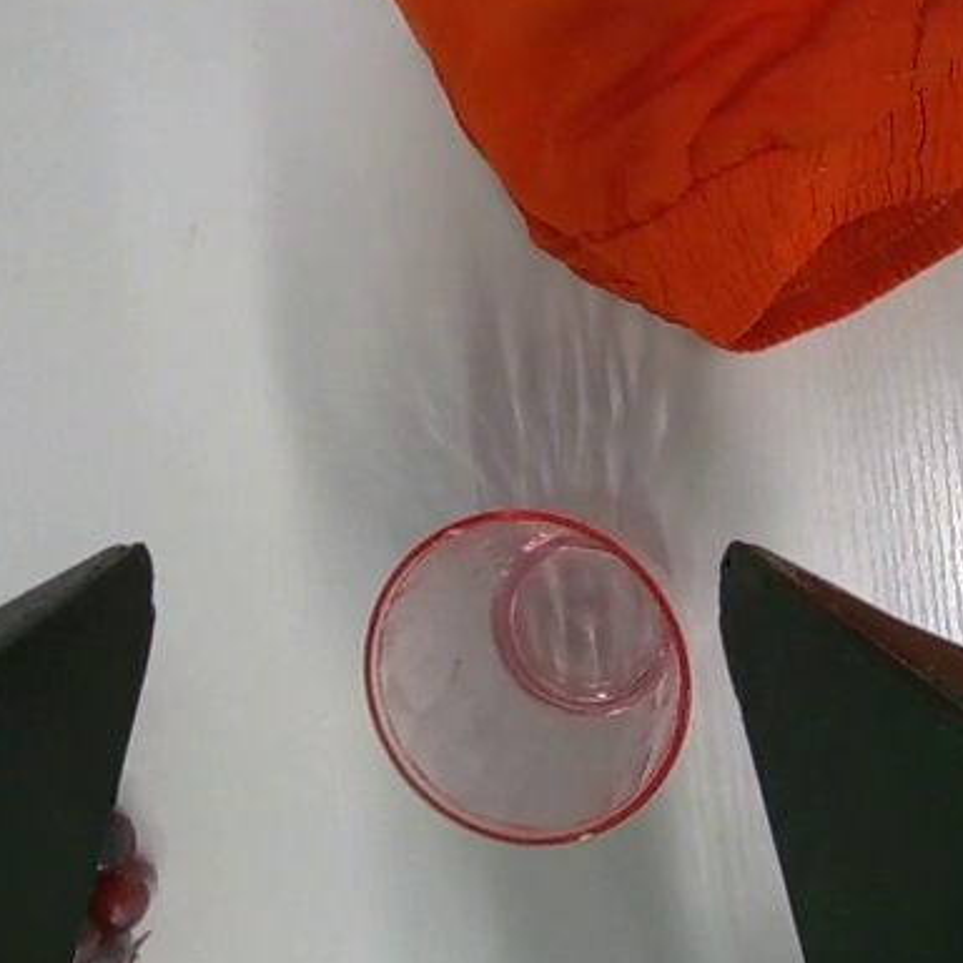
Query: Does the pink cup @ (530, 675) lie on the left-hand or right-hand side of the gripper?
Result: right
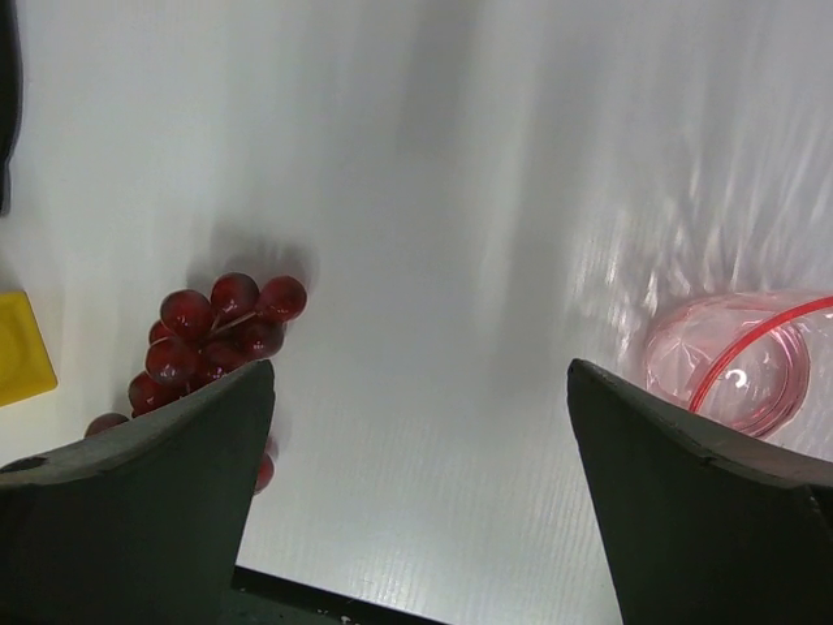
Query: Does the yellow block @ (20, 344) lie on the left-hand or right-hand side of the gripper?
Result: left
